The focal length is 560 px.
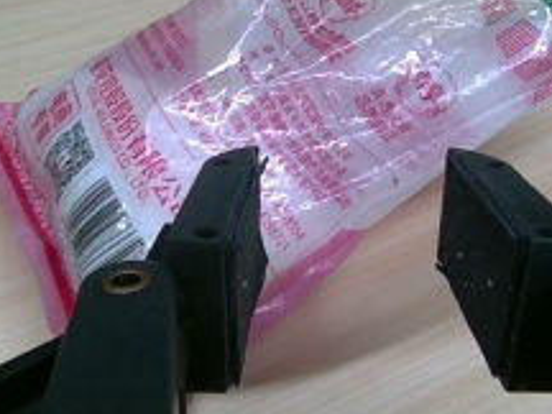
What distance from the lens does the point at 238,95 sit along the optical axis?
0.164 m

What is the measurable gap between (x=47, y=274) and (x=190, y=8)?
0.325ft

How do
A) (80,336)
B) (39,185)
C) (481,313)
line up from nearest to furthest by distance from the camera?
1. (80,336)
2. (481,313)
3. (39,185)

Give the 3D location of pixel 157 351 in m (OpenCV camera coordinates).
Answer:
(-0.013, 0.016, 0.063)

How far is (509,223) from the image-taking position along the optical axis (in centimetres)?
8.0

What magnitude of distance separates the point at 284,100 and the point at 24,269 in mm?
108

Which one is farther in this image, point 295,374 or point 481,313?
point 295,374

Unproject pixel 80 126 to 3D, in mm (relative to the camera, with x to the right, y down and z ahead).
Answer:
(-61, -25, 179)

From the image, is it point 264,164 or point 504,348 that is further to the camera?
point 264,164

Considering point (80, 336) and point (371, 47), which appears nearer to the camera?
point (80, 336)

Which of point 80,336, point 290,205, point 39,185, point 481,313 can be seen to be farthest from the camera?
point 39,185

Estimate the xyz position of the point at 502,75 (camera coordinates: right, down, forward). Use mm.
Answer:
(71, -42, 169)

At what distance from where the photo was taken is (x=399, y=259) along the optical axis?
198 millimetres

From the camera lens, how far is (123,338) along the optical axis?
2.56 inches

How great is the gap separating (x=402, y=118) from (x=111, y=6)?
0.199 metres

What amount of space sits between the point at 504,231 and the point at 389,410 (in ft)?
0.333

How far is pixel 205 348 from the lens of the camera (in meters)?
0.084

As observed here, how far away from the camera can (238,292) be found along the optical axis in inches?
3.38

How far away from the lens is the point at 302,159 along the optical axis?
0.160 m

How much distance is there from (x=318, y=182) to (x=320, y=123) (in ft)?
0.063

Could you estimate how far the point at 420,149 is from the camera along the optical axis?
6.40 inches

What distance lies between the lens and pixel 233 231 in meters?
0.085

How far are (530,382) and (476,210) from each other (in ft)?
0.091
